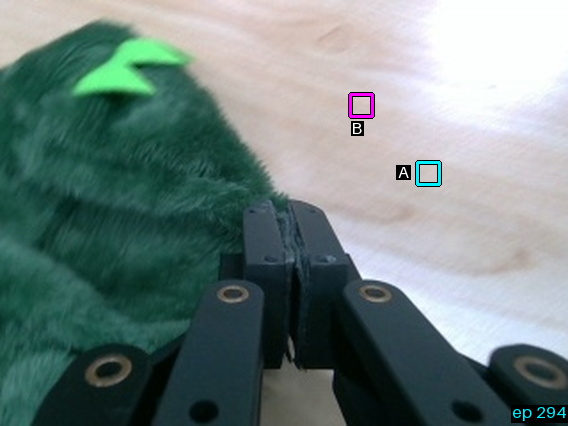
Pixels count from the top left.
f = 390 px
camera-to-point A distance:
12.6 centimetres
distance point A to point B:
3.3 centimetres
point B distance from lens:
13.7 centimetres
